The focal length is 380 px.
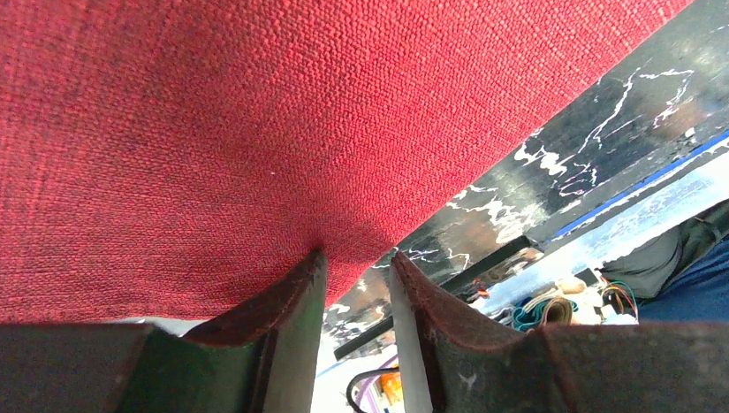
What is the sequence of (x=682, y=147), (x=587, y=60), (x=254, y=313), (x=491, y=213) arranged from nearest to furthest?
(x=254, y=313)
(x=587, y=60)
(x=491, y=213)
(x=682, y=147)

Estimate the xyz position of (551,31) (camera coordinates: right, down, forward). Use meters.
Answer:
(0.046, -0.043, 0.094)

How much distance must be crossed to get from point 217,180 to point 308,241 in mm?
48

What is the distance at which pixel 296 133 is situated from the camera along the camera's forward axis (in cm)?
8.9

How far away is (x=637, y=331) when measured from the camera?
0.110 ft

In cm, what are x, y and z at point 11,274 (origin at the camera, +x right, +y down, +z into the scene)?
(-8.4, 1.6, 8.9)

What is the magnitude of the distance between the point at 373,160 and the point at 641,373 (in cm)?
8.4

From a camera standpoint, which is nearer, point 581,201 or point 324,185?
point 324,185

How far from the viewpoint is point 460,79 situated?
9.5cm

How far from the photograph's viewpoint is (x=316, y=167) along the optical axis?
0.333 feet

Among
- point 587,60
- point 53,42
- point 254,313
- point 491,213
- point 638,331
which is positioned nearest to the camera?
point 638,331

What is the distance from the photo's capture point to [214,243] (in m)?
0.111

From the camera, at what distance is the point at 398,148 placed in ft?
0.355

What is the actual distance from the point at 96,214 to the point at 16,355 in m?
0.062

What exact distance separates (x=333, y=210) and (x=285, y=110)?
0.152ft

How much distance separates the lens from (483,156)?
12.9cm

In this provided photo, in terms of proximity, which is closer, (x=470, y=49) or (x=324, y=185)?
(x=470, y=49)

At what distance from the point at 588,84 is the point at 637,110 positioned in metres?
0.066

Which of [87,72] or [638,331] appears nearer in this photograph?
[638,331]

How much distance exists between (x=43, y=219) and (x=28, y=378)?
6.5cm

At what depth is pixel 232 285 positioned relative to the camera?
5.38 inches

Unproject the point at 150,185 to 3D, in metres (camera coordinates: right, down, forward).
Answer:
(-0.048, -0.005, 0.084)

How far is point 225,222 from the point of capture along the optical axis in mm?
105
